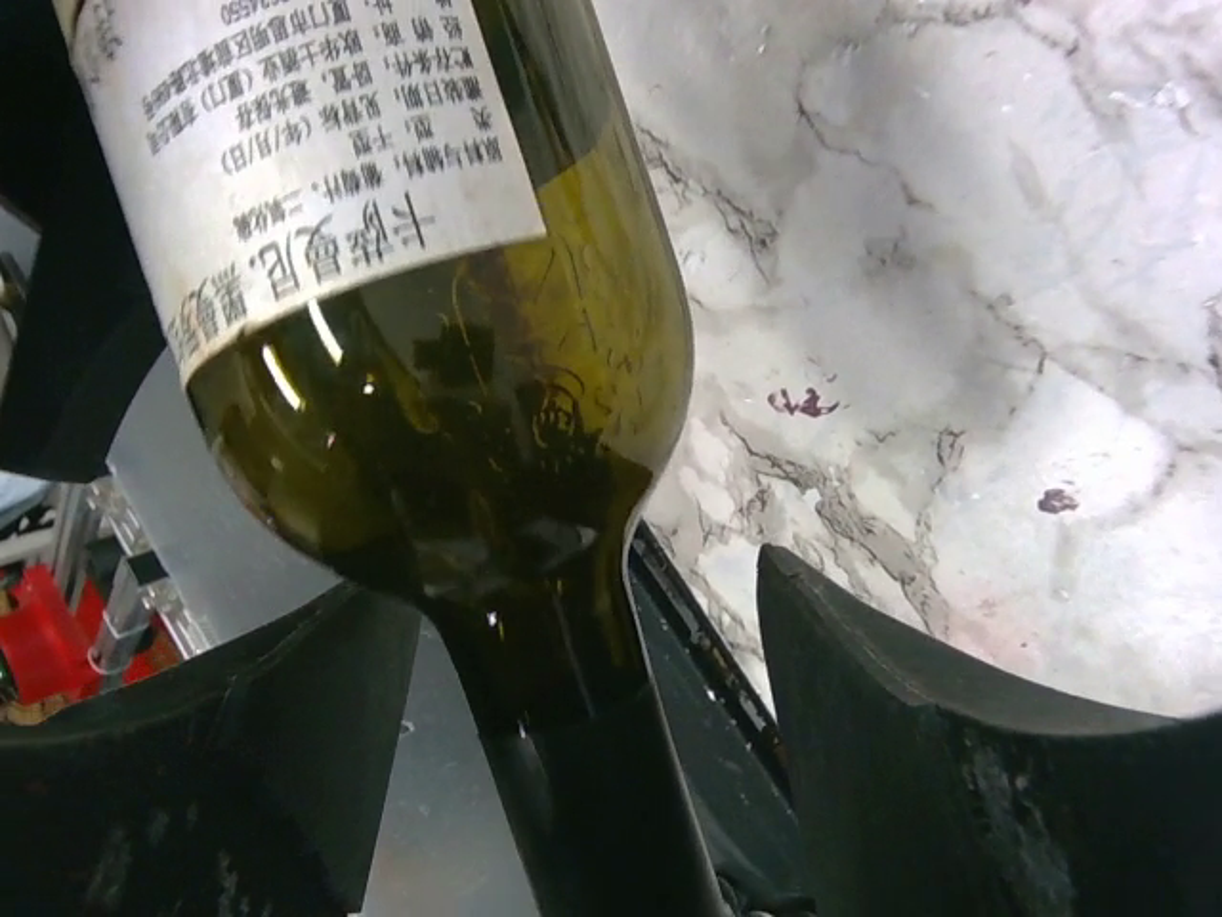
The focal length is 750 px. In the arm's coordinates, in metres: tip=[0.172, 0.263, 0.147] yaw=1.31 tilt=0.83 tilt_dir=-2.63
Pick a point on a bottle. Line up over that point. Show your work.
Bottle: at (388, 201)
Where the gripper would land: (842, 421)
Gap right in the image ~ 0.019 m (measured parallel to the ground, though from here the point appears left of the landing spot)
Gap up in the image ~ 0.066 m
Image right, in the arm's axes = (cos(yaw), sin(yaw)) = (cos(1.31), sin(1.31)) = (0.258, 0.966)
Image up, in the arm's axes = (-sin(yaw), cos(yaw)) = (-0.966, 0.258)
Move = gap right * image right + gap up * image up = 0.019 * (0.258, 0.966) + 0.066 * (-0.966, 0.258) = (-0.059, 0.035) m
Goal = tip + move = (0.172, 0.263) + (-0.059, 0.035) = (0.113, 0.298) m
Distance to move = sqrt((-0.059)**2 + 0.035**2) = 0.069 m
Lined up before the move (within 0.02 m)? 0.069 >= 0.02, so no
